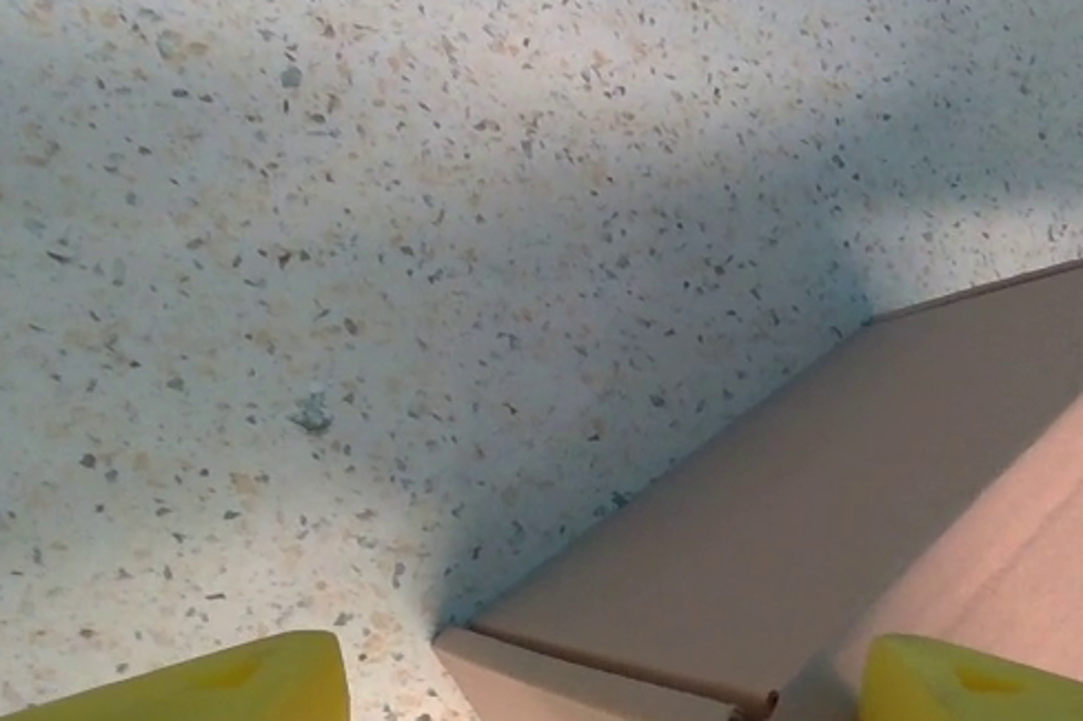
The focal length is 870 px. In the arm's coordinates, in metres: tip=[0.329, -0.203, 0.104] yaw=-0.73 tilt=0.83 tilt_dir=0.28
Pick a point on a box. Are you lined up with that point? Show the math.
Box: pixel (1041, 466)
Spot straight below the gripper: (371, 611)
Offset right in the image: about 0.066 m
Offset up in the image: about 0.025 m
Image right, in the arm's axes = (cos(yaw), sin(yaw)) = (cos(-0.73), sin(-0.73)) = (0.745, -0.667)
Image up, in the arm's axes = (-sin(yaw), cos(yaw)) = (0.667, 0.745)
Move = offset right * image right + offset up * image up = 0.066 * (0.745, -0.667) + 0.025 * (0.667, 0.745) = (0.066, -0.025) m
New position = tip + move = (0.329, -0.203) + (0.066, -0.025) = (0.395, -0.228) m
Distance to move = sqrt(0.066^2 + (-0.025)^2) = 0.071 m
Lined up (within 0.02 m)? 0.071 >= 0.02, so no
